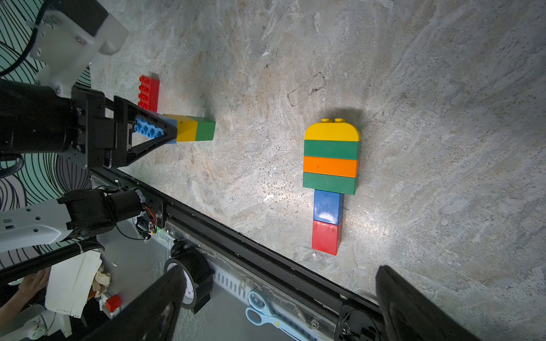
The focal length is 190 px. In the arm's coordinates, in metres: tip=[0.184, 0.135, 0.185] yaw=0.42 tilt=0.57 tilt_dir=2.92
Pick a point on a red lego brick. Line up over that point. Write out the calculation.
Red lego brick: at (327, 232)
Spot straight below the gripper: (338, 198)
Error right in the image ≈ -0.011 m
Error up in the image ≈ -0.043 m
Image right, in the arm's axes = (cos(yaw), sin(yaw)) = (cos(0.42), sin(0.42)) = (0.913, 0.408)
Image up, in the arm's axes = (-sin(yaw), cos(yaw)) = (-0.408, 0.913)
Move = error right × image right + error up × image up = -0.011 × (0.913, 0.408) + (-0.043) × (-0.408, 0.913) = (0.008, -0.044) m
New position = tip + move = (0.184, 0.135) + (0.008, -0.044) = (0.192, 0.091) m
Length of the move = √(0.008² + (-0.044)²) = 0.045 m
Lined up before moving (within 0.02 m)? 0.045 ≥ 0.02, so no
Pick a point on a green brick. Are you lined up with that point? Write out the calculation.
Green brick: at (334, 183)
Spot straight below the gripper: (338, 198)
Error right in the image ≈ -0.004 m
Error up in the image ≈ 0.016 m
Image right, in the arm's axes = (cos(yaw), sin(yaw)) = (cos(0.42), sin(0.42)) = (0.913, 0.408)
Image up, in the arm's axes = (-sin(yaw), cos(yaw)) = (-0.408, 0.913)
Move = error right × image right + error up × image up = -0.004 × (0.913, 0.408) + 0.016 × (-0.408, 0.913) = (-0.010, 0.013) m
New position = tip + move = (0.184, 0.135) + (-0.010, 0.013) = (0.174, 0.148) m
Length of the move = √((-0.010)² + 0.013²) = 0.016 m
Lined up (within 0.02 m)? 0.016 < 0.02, so yes
